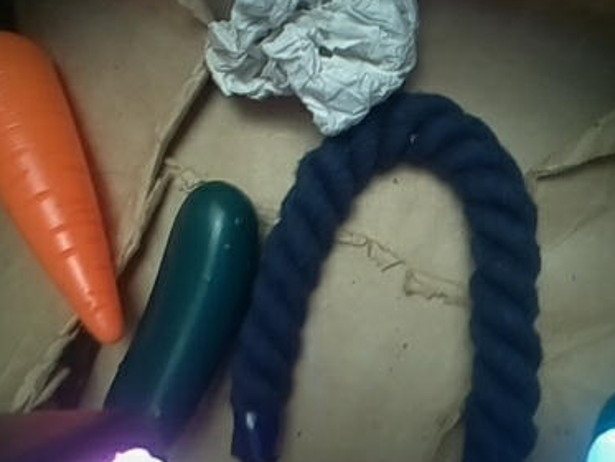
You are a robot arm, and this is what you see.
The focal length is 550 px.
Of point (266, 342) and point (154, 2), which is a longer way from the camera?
Point (154, 2)

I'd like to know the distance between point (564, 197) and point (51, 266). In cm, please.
13.9 centimeters

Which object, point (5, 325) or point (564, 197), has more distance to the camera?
Point (5, 325)

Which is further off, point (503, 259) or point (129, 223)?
Point (129, 223)

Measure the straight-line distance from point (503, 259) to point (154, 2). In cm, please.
13.1 centimeters

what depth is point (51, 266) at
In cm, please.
14.7 centimeters

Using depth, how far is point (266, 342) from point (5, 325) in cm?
8.5 centimeters

